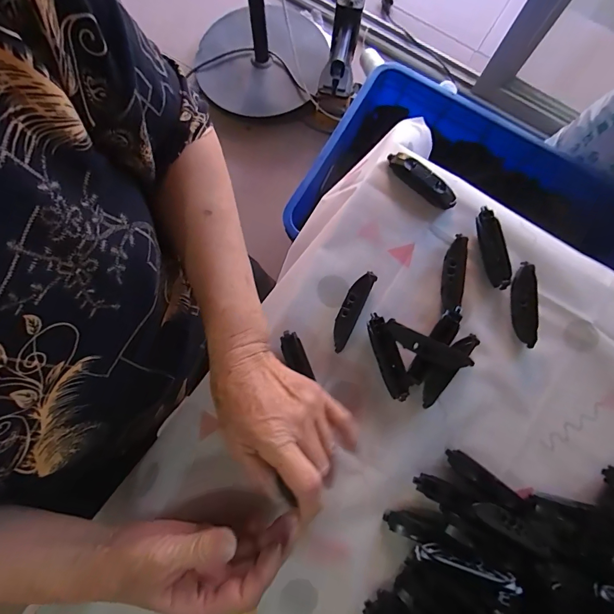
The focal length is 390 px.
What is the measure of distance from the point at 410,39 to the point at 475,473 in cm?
114.5

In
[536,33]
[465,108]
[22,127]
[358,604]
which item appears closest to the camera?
[22,127]

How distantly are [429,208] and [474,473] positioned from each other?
25.6 centimetres

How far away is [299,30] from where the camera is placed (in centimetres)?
105.1

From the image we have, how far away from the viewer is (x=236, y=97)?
1.006 metres

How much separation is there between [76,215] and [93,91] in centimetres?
6.9

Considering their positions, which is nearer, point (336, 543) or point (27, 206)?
point (27, 206)

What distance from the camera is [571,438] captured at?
0.369 metres

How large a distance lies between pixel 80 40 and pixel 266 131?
91.1cm

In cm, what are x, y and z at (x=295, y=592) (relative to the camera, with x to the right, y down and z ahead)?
(-0.9, 24.1, 33.0)

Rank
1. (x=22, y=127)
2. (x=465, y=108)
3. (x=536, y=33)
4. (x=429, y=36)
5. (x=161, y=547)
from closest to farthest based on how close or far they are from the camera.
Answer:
1. (x=22, y=127)
2. (x=161, y=547)
3. (x=465, y=108)
4. (x=536, y=33)
5. (x=429, y=36)

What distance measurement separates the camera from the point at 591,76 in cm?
128.7

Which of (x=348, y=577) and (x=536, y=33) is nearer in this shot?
(x=348, y=577)

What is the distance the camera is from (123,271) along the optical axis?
26.8 centimetres

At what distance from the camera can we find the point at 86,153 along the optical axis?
0.220 metres

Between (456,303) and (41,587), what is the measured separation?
1.313 feet

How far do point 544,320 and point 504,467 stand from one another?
0.146 metres

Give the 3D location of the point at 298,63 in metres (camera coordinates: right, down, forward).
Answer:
(-0.021, -0.636, 1.018)

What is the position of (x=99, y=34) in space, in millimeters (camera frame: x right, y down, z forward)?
(-105, -138, 198)

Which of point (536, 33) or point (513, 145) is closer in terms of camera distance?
point (513, 145)

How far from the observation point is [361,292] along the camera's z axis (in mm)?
370

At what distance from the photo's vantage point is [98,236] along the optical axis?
0.788 feet

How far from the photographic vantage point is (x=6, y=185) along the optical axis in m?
0.183
